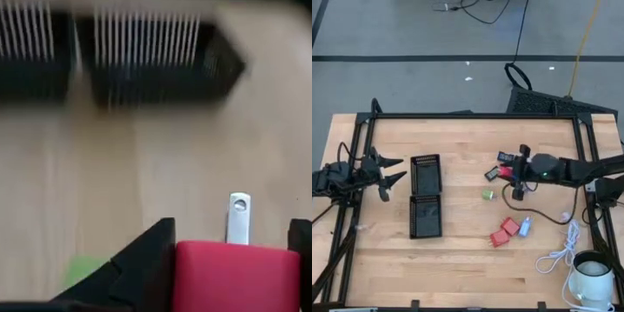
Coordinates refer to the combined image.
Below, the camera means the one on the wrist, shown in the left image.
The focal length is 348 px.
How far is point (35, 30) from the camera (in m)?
0.338
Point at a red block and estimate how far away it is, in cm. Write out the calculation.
Location: (235, 288)
Opposite edges: (172, 301), (298, 304)
Span in pixels = sqrt((298 - 172)^2 + (304 - 301)^2) = 126 px
Physical span ≈ 2.8 cm
Distance = focal length * physical span / span in pixels = 348 * 2.8 / 126 = 7.7 cm
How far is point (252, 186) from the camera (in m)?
0.298
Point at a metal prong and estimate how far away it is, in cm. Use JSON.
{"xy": [239, 215], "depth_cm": 9.4}
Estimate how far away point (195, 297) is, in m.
0.072
